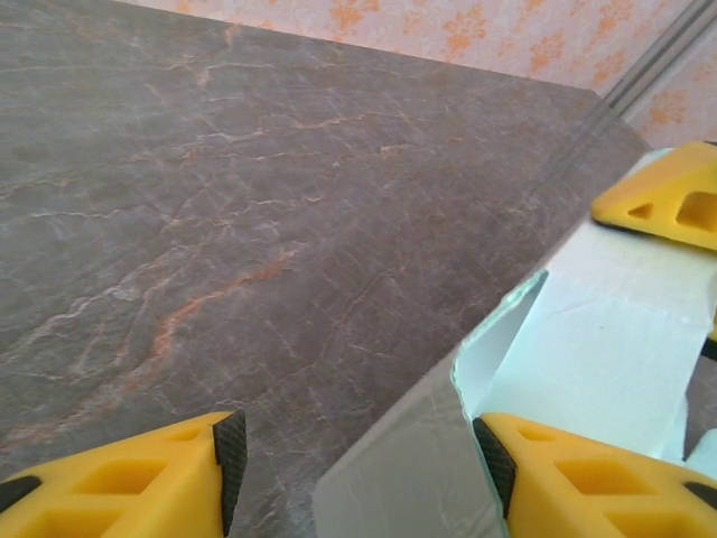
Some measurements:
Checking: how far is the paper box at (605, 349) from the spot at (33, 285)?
8.1 in
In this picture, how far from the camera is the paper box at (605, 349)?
4.1 in
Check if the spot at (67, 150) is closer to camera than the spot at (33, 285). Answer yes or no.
no
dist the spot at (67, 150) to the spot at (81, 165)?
0.5 in
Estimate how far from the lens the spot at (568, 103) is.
22.5 in
